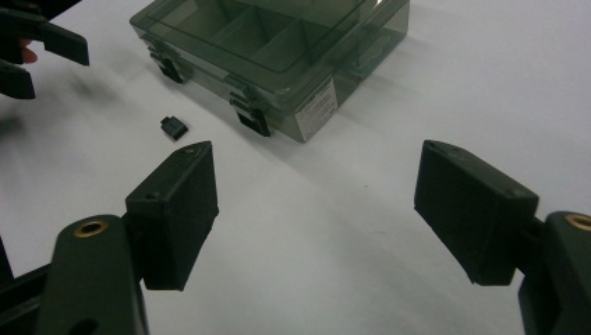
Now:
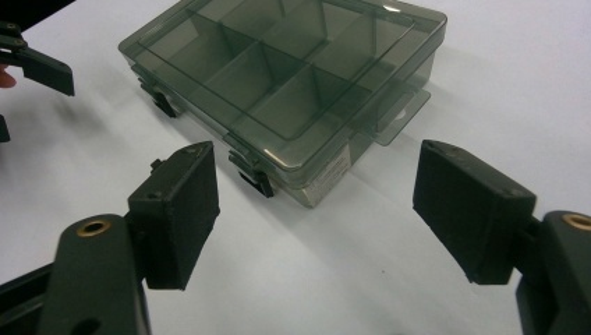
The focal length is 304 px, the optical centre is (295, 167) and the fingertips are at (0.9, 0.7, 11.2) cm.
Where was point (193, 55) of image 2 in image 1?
[196, 21]
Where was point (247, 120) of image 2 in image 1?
[245, 63]
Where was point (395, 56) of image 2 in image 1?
[370, 5]
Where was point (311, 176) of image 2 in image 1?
[300, 103]
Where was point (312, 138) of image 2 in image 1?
[300, 69]
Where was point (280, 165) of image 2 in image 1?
[272, 90]
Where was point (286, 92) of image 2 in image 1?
[278, 41]
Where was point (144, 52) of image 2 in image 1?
[155, 24]
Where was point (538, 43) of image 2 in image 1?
out of view
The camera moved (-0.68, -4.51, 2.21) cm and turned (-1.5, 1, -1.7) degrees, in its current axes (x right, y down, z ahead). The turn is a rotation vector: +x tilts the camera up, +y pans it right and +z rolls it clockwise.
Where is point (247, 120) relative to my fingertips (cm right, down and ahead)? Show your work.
In image 1: (245, 63)
Lens distortion: small
With the camera's turn undone = (245, 63) rotated by (1.5, -1, 1.7) degrees = (242, 52)
Shift in y = 52 - 120 = -68 px
Pixels from centre = 52 - 167 = -115 px
Depth = (focal length × move down - pixels from centre × move ahead) / shift = (304 × (-4.51) - (-115) × 2.21) / (-68) = (-1371.04 - (-254.15)) / (-68) = -1116.89 / (-68) = 16.4 cm
Right of the camera = (x - centre x) × depth / focal length = (247 - 295) × 16.4 / 304 = -2.6 cm
Down from the camera = (y - centre y) × depth / focal length = (120 - 167) × 16.4 / 304 = -2.5 cm
Offset = (right, down, depth) - fingertips = (-2.6, -2.5, 16.4) - (0.9, 0.7, 11.2) = (-3.5, -3.2, 5.2) cm
Between the fingers? no
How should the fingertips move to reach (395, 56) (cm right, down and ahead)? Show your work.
In image 1: (370, 5)
Lens distortion: small
With the camera's turn undone = (370, 5) rotated by (1.5, -1, 1.7) degrees = (370, -2)
Shift in y = -2 - 56 = -58 px
Pixels from centre = -2 - 167 = -169 px
Depth = (focal length × move down - pixels from centre × move ahead) / shift = (304 × (-4.51) - (-169) × 2.21) / (-58) = (-1371.04 - (-373.49)) / (-58) = -997.55 / (-58) = 17.2 cm
Right of the camera = (x - centre x) × depth / focal length = (395 - 295) × 17.2 / 304 = 5.7 cm
Down from the camera = (y - centre y) × depth / focal length = (56 - 167) × 17.2 / 304 = -6.3 cm
Offset = (right, down, depth) - fingertips = (5.7, -6.3, 17.2) - (0.9, 0.7, 11.2) = (4.8, -7.0, 6.0) cm
Between the fingers? no
